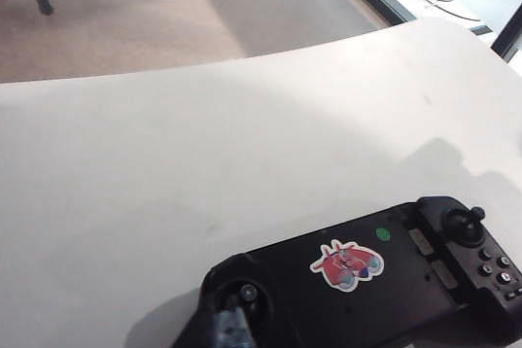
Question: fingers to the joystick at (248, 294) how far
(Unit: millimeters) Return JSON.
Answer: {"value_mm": 167}

